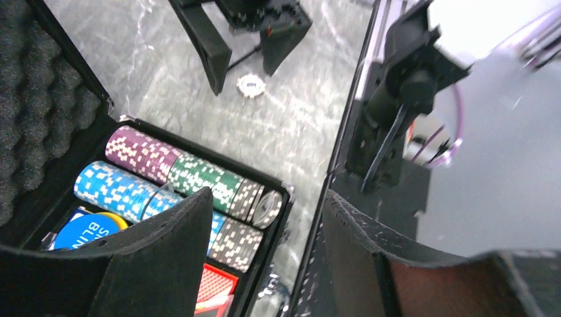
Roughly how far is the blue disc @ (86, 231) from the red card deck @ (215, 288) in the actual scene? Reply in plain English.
A straight line from the blue disc @ (86, 231) to the red card deck @ (215, 288) would be 12.1 centimetres long.

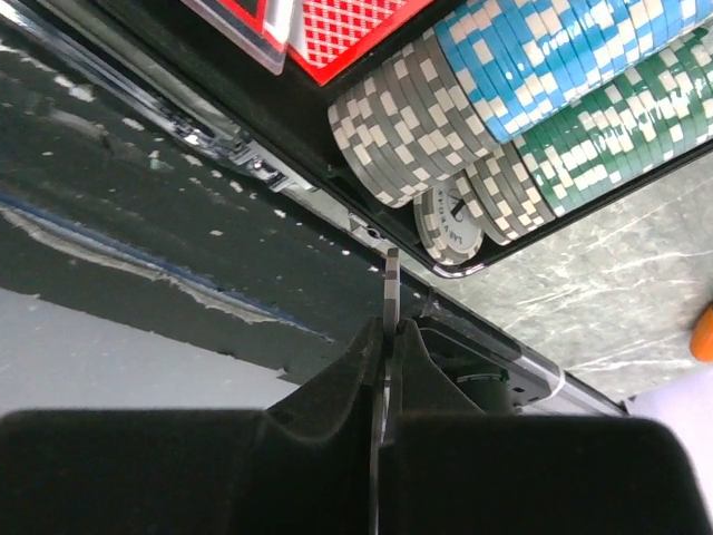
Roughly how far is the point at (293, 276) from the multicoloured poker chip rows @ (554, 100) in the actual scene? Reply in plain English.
A straight line from the point at (293, 276) to the multicoloured poker chip rows @ (554, 100) would be 16.0 centimetres long.

